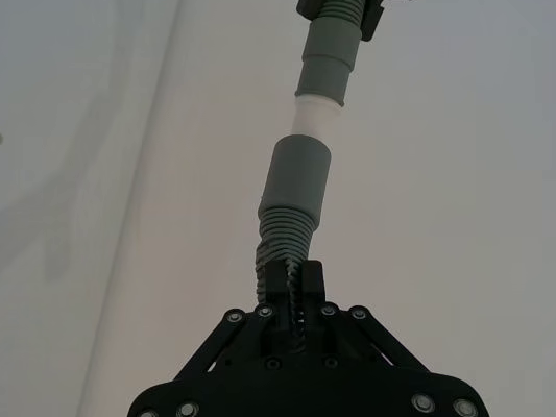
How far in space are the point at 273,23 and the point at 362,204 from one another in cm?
22.0

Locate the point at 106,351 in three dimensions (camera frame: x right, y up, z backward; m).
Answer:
(-0.142, -0.119, -0.335)

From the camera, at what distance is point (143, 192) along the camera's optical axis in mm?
374

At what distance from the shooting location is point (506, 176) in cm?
42.7

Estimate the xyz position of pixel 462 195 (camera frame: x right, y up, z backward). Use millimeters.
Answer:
(191, 13, -423)

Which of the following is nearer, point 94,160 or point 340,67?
point 340,67

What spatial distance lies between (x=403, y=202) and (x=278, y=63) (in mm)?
198

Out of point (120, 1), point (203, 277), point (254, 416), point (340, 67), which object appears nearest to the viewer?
point (254, 416)

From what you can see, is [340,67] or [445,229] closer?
[340,67]

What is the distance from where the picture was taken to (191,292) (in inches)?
15.11

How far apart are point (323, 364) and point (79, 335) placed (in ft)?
0.778

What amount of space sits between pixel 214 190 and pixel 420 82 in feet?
0.780

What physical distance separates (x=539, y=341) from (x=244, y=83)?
0.407m

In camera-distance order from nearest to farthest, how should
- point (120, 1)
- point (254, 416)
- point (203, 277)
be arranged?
1. point (254, 416)
2. point (120, 1)
3. point (203, 277)

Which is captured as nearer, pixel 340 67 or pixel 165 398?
pixel 165 398

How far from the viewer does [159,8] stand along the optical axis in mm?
331

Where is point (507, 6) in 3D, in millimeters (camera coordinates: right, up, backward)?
(249, 219, -446)

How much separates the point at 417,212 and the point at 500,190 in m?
0.092

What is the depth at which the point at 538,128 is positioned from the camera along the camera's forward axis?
434mm

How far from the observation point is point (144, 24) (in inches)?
12.16

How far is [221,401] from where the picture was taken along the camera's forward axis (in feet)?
0.342

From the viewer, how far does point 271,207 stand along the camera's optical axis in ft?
0.577

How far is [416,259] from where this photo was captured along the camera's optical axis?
1.363ft
